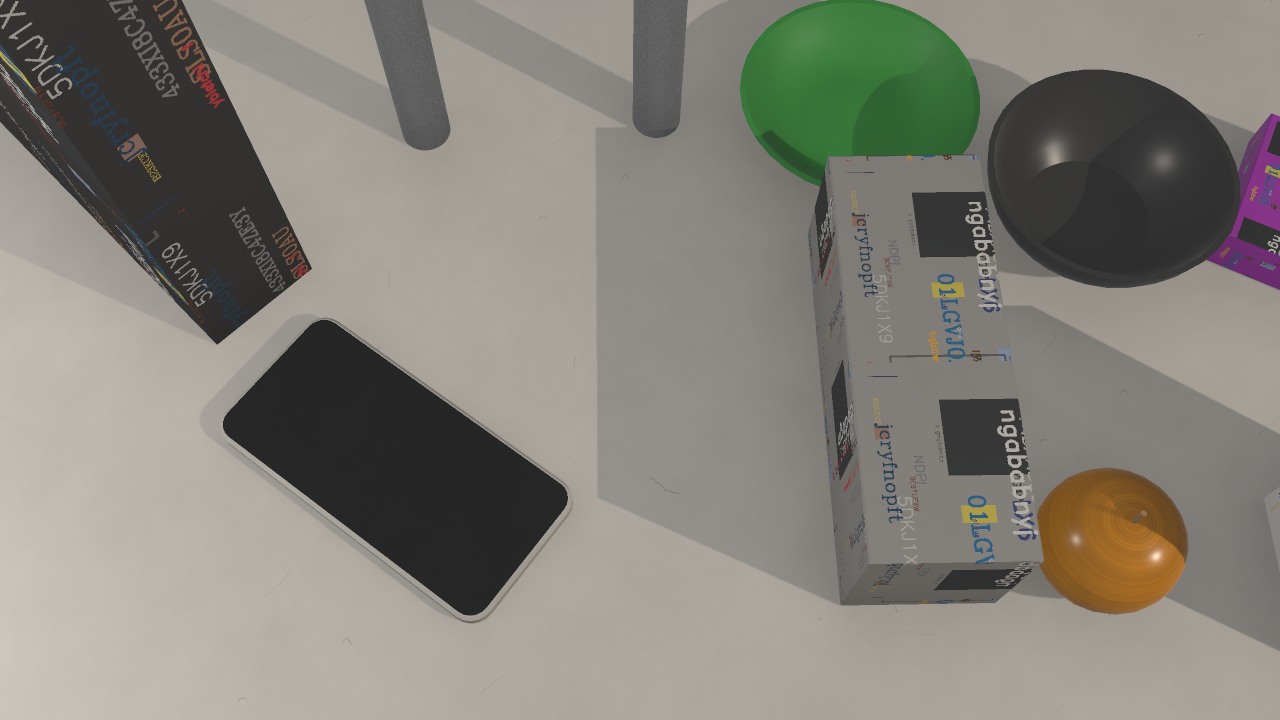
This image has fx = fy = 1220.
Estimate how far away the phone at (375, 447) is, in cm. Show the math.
Actual span ≈ 15.8 cm
Edges: (269, 366), (529, 564)
Span in pixels = sqrt((529 - 269)^2 + (564 - 366)^2) = 327 px
Depth = focal length * actual span / span in pixels = 1220 * 15.8 / 327 = 58.9 cm
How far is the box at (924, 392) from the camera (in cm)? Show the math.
Actual span ≈ 20.0 cm
Edges: (904, 155), (943, 603)
Span in pixels = sqrt((943 - 904)^2 + (603 - 155)^2) = 450 px
Depth = focal length * actual span / span in pixels = 1220 * 20.0 / 450 = 54.2 cm
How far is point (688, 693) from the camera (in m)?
0.526
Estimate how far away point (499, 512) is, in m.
0.550
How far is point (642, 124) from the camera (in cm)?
63.7
